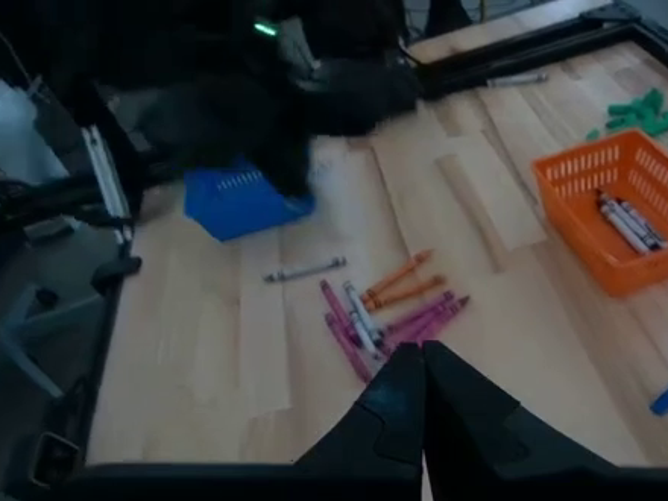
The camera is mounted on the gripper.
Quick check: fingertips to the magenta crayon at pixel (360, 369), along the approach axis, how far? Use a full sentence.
Moving straight along its axis, the tool tip reaches the level of the magenta crayon at pixel (360, 369) after 28.0 cm.
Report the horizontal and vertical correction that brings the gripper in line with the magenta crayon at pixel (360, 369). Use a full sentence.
Relative to where the gripper currently aims, the magenta crayon at pixel (360, 369) lies 1.9 cm left and 17.3 cm down.
